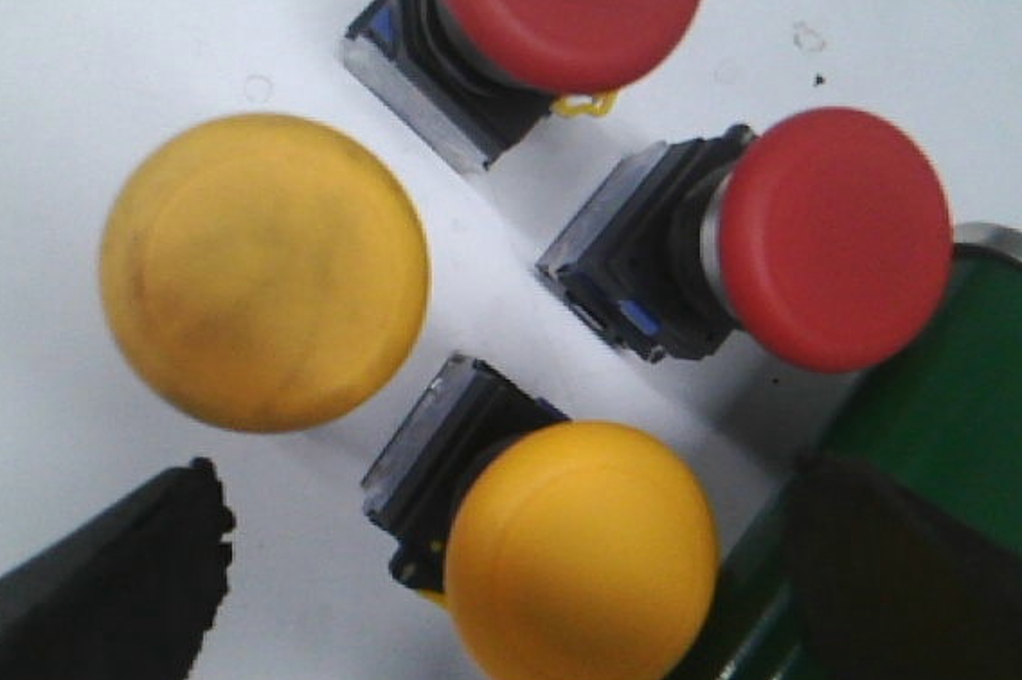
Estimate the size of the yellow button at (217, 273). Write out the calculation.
Physical span ≈ 3.7 cm
Edges: (101, 273), (427, 273)
Apparent span = 427 - 101 = 326 px
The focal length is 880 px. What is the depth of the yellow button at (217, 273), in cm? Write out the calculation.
Depth = focal length * physical span / apparent span = 880 * 3.7 / 326 = 10.0 cm
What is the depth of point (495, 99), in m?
0.150
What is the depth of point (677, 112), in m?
0.202
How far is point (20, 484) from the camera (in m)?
0.163
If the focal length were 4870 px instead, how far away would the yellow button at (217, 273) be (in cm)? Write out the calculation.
Depth = focal length * physical span / apparent span = 4870 * 3.7 / 326 = 55.3 cm
